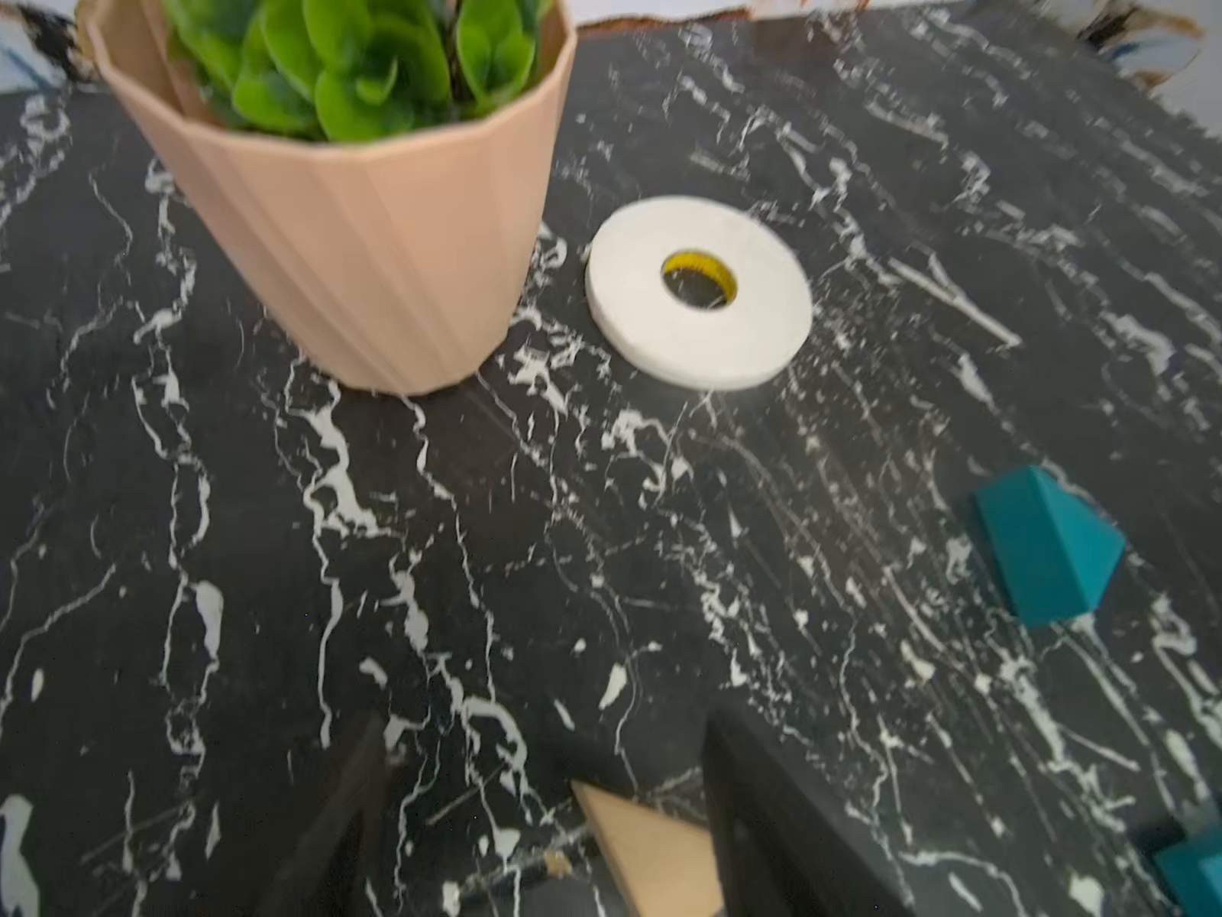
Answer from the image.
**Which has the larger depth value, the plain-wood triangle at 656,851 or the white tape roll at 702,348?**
The white tape roll.

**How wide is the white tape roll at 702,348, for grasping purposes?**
117 mm.

